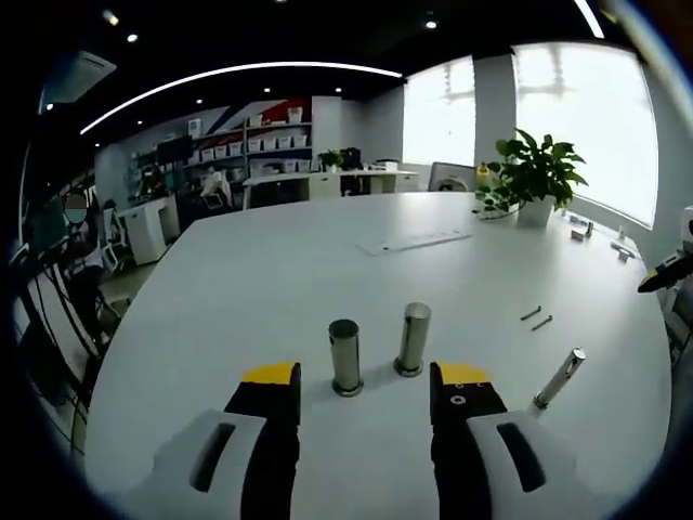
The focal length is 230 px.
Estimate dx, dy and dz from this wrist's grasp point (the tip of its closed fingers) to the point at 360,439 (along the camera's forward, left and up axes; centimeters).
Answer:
(0.9, 0.5, -6.2)

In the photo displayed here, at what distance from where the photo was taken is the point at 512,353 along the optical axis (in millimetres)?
185

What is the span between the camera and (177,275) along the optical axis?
32.3cm

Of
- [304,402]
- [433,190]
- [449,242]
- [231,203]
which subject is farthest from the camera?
[231,203]

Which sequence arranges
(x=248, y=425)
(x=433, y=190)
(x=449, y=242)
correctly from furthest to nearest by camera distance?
1. (x=433, y=190)
2. (x=449, y=242)
3. (x=248, y=425)

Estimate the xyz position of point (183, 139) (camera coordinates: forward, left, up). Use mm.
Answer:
(2239, 2650, 1865)

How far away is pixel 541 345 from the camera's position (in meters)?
0.188

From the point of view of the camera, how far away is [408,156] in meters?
3.795

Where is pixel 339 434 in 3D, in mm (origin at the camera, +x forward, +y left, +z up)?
(128, 16, -120)

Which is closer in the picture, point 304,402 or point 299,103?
point 304,402

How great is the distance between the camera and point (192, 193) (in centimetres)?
340.6

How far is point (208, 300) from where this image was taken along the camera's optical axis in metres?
0.266

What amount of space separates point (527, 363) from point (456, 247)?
306mm

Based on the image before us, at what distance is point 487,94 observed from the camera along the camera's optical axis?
1.940 meters

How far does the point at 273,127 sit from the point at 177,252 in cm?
478.0

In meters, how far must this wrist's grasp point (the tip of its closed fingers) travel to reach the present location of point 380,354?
0.091

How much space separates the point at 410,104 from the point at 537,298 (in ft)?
14.245

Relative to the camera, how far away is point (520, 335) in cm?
20.8

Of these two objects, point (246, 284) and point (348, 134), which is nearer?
point (246, 284)

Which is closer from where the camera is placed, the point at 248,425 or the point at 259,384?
the point at 248,425

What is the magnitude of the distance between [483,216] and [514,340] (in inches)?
25.11

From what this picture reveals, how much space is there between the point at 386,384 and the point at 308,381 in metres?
0.065

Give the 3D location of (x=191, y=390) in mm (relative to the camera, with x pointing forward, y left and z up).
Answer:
(139, 153, -113)

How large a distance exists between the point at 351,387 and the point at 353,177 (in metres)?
3.860

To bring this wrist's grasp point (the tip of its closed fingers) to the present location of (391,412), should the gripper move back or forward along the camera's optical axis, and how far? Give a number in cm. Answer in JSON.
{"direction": "forward", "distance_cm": 3.0}

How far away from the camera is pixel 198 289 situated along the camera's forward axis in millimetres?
289

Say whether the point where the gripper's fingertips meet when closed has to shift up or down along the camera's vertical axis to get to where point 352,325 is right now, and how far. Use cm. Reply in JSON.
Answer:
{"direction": "up", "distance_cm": 1.9}
